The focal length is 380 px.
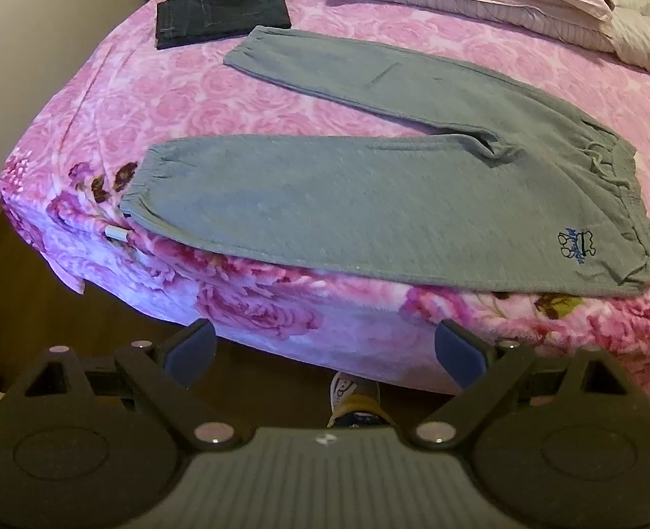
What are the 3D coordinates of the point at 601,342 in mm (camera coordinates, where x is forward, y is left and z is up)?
(421, -388, -121)

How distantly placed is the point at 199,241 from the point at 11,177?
20.80 inches

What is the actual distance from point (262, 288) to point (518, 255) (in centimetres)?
35.6

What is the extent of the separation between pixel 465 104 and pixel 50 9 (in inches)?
71.07

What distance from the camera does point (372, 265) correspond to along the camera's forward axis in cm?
47.7

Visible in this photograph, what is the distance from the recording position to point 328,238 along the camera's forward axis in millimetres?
497

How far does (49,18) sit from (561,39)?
2.030 m

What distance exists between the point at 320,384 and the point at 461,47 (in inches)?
36.05

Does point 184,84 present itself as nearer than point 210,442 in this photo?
No

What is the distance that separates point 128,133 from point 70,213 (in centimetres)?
19.3

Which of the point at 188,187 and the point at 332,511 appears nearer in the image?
the point at 332,511

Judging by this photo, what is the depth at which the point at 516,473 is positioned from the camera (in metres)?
0.049

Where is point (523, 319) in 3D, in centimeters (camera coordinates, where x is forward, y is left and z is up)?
(44.4, -25.9, -7.6)

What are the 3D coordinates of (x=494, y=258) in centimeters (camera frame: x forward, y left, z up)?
(47.1, -22.6, 0.5)

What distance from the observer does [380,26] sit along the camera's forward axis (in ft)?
2.550

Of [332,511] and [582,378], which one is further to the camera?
[582,378]

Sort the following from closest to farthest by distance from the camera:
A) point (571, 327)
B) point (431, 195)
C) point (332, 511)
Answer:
point (332, 511), point (571, 327), point (431, 195)

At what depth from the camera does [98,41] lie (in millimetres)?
1467

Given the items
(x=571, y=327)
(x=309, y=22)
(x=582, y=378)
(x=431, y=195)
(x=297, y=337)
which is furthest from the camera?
(x=309, y=22)

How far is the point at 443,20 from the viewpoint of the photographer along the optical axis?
0.791 meters

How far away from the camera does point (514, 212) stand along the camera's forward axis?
503 mm

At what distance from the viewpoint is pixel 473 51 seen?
731mm

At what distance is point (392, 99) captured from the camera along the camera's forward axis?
634mm
